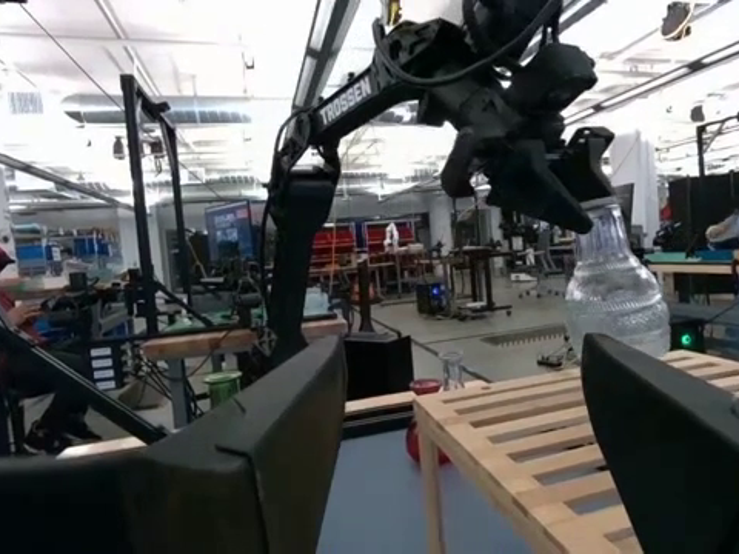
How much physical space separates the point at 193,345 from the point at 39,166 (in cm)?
376.5

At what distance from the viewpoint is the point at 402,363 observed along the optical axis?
3.111 metres

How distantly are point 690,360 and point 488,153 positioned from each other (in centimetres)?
24.0

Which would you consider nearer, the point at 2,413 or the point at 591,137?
the point at 591,137

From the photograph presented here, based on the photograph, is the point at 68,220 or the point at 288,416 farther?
the point at 68,220

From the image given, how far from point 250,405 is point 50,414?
3.068m

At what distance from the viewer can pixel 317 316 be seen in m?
2.250

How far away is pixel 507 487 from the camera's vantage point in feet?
0.754

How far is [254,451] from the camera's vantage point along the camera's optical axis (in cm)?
6.2

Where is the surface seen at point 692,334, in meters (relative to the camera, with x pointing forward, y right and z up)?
(3.115, 2.131, -0.382)

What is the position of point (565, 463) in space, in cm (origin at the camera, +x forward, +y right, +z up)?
(24.3, 9.9, -9.4)

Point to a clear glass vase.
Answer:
[613,293]

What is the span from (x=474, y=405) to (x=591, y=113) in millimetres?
5177

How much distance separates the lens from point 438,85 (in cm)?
45.3

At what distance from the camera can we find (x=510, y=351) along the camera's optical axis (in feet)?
15.270

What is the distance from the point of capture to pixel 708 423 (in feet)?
0.207

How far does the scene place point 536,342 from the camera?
15.947ft

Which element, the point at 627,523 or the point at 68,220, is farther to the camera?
the point at 68,220
